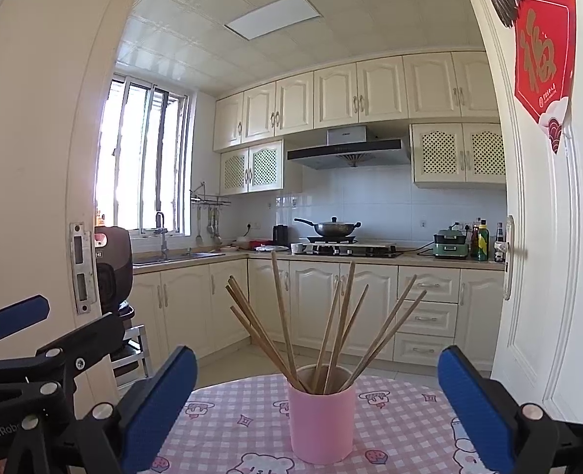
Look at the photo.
**Question:** Say whether the wok near (332, 230) sits closer to the lens than the pink cup near (321, 422) does. (yes/no)
**Answer:** no

**Question:** Between the pink cup near (321, 422) and the wok near (332, 230), what's the distance, in cm?
**Answer:** ~203 centimeters

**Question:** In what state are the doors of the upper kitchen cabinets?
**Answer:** Shut

**Question:** What's the camera depth reading for the spot at pixel (204, 202), in cm?
**Answer:** ~274 centimeters

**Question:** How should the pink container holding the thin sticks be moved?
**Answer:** Grip it firmly around its body and keep it level so that the sticks do not fall out.

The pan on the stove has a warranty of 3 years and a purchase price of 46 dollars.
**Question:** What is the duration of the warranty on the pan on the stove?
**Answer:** 3 years

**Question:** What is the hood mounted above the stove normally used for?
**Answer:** Extracting smoke and cooking fumes

